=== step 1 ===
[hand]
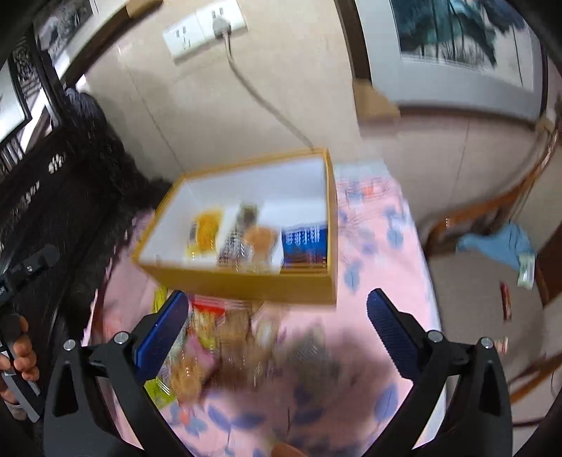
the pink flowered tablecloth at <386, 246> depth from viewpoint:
33cm
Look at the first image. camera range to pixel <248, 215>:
45cm
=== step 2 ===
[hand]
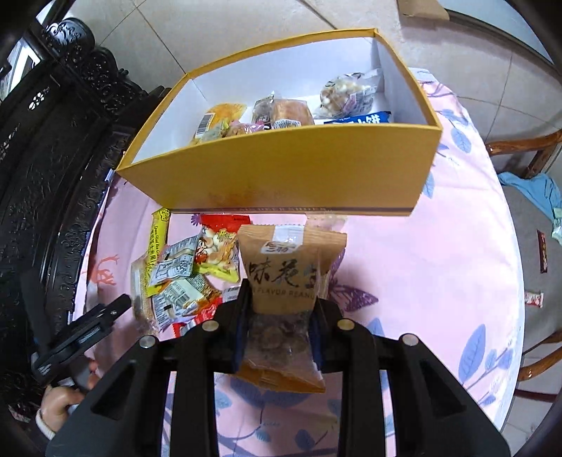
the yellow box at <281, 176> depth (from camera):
17cm
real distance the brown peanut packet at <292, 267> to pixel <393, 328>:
14cm
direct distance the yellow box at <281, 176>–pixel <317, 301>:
11cm
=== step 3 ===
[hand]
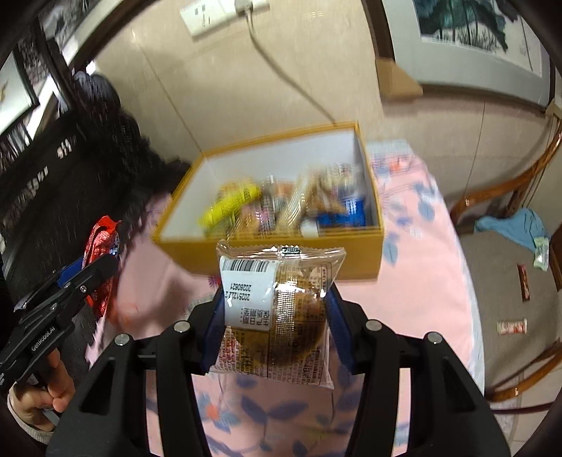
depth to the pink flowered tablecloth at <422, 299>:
23cm
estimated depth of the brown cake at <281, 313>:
10cm
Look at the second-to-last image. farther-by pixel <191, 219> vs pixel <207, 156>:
13cm
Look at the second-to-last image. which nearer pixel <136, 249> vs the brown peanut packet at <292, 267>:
The brown peanut packet at <292, 267>
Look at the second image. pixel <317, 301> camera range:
9cm
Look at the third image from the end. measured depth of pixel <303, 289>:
25cm
